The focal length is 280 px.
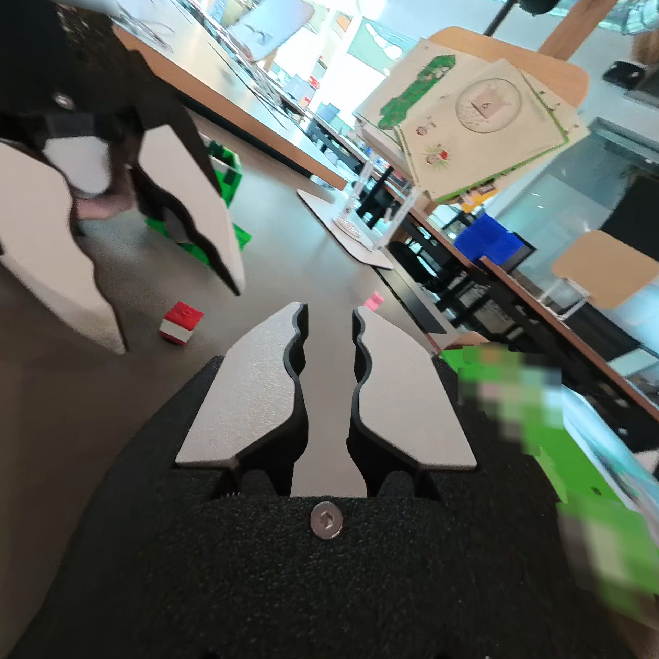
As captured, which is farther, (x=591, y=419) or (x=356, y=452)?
(x=591, y=419)

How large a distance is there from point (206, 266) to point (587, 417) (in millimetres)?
504

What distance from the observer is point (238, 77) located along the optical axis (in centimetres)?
96.1

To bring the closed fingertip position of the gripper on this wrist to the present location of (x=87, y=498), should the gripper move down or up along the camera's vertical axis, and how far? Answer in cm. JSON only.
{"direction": "down", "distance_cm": 7.3}

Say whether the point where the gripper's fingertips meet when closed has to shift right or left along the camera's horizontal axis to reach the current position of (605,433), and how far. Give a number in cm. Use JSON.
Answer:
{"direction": "right", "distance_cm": 37.6}

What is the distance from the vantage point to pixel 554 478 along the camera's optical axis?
0.225m

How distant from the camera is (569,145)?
36.4 cm

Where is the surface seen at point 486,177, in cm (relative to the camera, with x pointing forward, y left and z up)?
(38.0, -21.7, 20.8)

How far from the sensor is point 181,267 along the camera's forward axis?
8.54 inches

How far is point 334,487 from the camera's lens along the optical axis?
16.7 cm

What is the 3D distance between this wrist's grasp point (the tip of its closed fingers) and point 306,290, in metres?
0.176

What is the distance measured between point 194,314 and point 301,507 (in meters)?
0.146

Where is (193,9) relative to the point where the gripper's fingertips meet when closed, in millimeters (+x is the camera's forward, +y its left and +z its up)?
(4189, 2138, 5005)

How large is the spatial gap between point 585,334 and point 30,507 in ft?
8.755

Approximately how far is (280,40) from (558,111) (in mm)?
831

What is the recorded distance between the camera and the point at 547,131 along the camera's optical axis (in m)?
0.368

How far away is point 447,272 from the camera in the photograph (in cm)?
223.2

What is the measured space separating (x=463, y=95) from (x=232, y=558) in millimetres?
562

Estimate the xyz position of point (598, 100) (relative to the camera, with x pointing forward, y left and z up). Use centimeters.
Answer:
(287.5, -279.3, 238.3)

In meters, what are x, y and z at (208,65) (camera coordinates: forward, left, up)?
(0.691, 0.303, 0.661)

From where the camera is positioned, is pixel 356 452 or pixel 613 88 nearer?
pixel 356 452

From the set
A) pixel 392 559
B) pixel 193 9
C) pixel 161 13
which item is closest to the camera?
pixel 392 559

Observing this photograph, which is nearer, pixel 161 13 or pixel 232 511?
pixel 232 511

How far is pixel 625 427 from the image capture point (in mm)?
1177

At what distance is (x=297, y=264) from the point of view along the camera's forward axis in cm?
34.7

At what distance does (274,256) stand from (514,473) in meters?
0.305

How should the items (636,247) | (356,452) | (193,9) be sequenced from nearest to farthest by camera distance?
(356,452)
(636,247)
(193,9)
